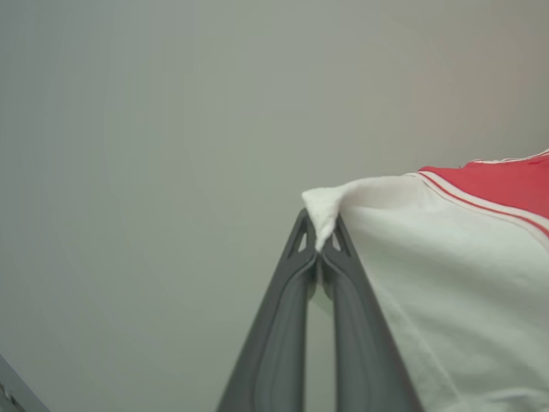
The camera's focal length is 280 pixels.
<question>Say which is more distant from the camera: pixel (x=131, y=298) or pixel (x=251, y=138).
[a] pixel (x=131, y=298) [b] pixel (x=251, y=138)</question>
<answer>[a] pixel (x=131, y=298)</answer>
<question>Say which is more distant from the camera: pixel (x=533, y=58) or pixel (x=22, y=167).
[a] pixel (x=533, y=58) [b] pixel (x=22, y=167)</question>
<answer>[b] pixel (x=22, y=167)</answer>
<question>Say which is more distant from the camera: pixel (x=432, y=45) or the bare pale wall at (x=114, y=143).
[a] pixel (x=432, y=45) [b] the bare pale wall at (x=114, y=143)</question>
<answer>[b] the bare pale wall at (x=114, y=143)</answer>
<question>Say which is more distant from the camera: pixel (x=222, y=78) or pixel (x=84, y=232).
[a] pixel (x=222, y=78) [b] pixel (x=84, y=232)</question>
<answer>[b] pixel (x=84, y=232)</answer>
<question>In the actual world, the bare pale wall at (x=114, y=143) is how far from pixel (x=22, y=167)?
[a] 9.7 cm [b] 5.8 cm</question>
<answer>[a] 9.7 cm</answer>
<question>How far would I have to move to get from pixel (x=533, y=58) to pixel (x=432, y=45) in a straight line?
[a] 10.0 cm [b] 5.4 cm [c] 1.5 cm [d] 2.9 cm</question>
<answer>[a] 10.0 cm</answer>
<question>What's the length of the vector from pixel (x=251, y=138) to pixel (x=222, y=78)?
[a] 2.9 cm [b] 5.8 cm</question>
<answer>[b] 5.8 cm</answer>
